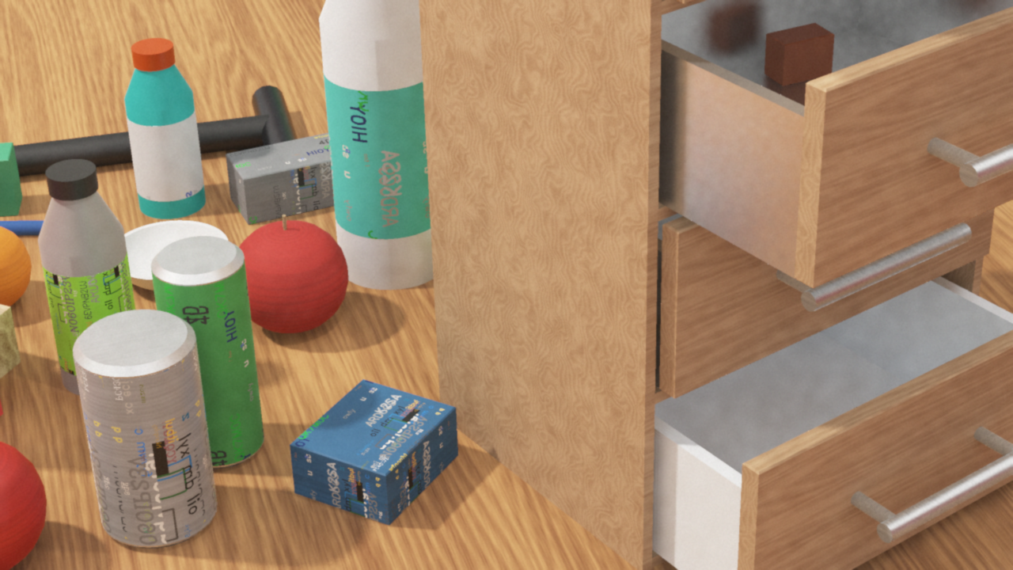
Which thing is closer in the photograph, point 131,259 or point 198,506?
point 198,506

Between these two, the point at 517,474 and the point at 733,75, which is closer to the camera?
the point at 733,75

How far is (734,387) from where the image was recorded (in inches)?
45.96

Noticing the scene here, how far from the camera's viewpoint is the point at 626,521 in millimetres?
1026

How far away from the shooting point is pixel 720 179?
2.890 ft

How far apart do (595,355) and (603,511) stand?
9.9 cm

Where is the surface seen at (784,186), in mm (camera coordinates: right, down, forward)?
(125, -44, 845)

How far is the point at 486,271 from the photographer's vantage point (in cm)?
106.2

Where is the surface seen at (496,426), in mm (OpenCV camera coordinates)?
(-6, 83, 1111)

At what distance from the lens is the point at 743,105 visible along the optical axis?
33.46 inches

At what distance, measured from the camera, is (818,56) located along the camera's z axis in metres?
1.03

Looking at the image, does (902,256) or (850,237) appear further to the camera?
(902,256)

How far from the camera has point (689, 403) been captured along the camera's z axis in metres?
1.15

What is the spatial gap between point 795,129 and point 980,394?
0.27m

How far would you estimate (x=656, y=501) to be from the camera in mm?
1018

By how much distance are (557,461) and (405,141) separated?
0.922ft

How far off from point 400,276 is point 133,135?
236mm
